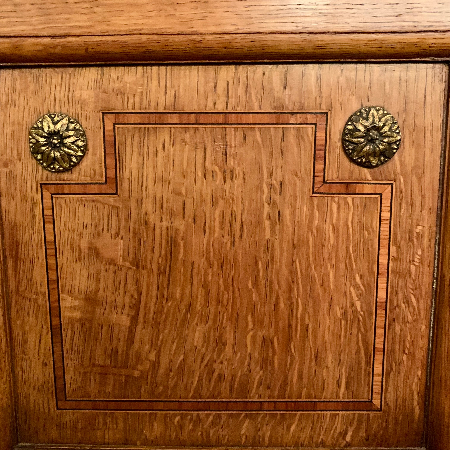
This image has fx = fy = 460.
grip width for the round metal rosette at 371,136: 3.4 cm
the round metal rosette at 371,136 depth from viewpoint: 25.3 cm
